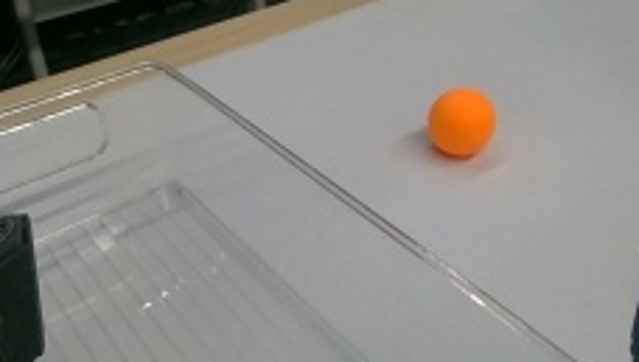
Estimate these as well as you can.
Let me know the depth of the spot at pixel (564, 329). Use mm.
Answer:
It's 283 mm away.
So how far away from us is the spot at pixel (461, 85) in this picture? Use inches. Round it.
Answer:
Depth: 19 in.
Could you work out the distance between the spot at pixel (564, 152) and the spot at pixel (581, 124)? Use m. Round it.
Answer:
Just about 0.04 m.
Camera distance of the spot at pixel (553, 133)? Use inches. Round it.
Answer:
Estimated at 16 in.
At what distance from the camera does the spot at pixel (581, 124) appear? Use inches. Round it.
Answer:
17 in, roughly.
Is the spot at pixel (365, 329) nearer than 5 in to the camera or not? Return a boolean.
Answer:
false
